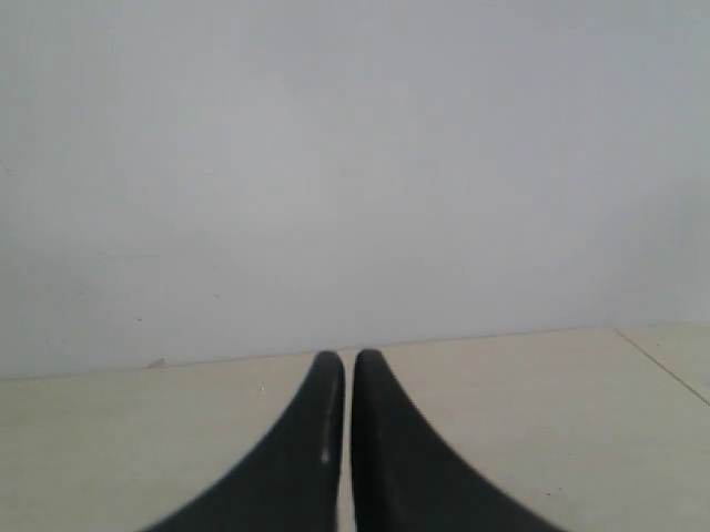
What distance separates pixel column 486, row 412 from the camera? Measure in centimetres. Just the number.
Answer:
54.9
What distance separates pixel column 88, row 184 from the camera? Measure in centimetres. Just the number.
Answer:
62.9
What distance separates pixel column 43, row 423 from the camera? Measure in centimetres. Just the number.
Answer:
59.3
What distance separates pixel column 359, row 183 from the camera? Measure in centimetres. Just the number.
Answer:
64.4
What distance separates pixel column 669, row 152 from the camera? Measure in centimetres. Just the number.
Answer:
64.7
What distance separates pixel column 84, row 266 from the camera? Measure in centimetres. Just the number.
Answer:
66.3
